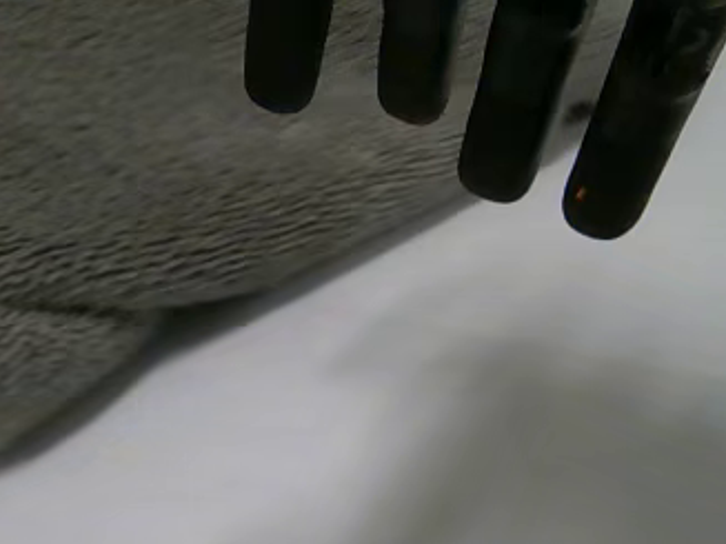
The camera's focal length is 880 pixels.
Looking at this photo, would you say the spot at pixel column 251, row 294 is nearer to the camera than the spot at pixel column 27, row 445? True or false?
false
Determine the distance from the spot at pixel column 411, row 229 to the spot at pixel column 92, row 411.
approximately 12.4 cm
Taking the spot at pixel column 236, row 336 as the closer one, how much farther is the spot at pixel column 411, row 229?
approximately 5.2 cm
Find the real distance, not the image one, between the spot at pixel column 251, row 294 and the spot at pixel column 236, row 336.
approximately 2.4 cm
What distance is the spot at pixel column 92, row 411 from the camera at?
approximately 20.8 cm
